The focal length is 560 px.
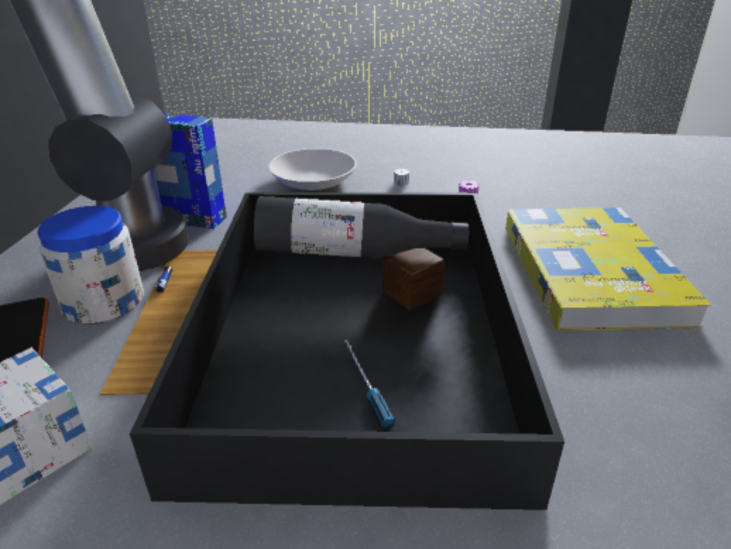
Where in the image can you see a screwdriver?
(376, 400)

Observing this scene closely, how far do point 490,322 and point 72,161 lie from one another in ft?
1.646

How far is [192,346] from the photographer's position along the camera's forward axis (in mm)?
508

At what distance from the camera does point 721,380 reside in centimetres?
54.4

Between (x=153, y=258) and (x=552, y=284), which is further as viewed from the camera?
(x=153, y=258)

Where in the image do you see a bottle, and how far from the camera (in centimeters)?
(347, 229), 59.6 centimeters

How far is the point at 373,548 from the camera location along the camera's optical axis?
0.404 metres

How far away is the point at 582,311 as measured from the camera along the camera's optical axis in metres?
0.597

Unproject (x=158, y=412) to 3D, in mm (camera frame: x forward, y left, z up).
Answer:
(431, 158, -105)

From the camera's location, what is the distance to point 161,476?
0.418 metres

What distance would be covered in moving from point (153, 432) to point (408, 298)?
31.4 centimetres

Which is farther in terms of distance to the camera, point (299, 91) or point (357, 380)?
point (299, 91)

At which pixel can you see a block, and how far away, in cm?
(412, 277), 60.9 cm

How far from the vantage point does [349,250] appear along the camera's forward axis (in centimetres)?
60.8

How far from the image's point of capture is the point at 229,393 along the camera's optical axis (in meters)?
0.527

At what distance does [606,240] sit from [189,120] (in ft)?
1.831

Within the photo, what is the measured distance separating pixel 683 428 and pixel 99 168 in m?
0.646

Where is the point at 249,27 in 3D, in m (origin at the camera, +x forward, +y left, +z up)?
(2.588, 0.542, 1.151)

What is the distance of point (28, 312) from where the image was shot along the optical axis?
62.4 centimetres

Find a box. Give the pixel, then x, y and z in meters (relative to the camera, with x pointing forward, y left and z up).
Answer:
(192, 172), at (0.760, 0.235, 0.138)
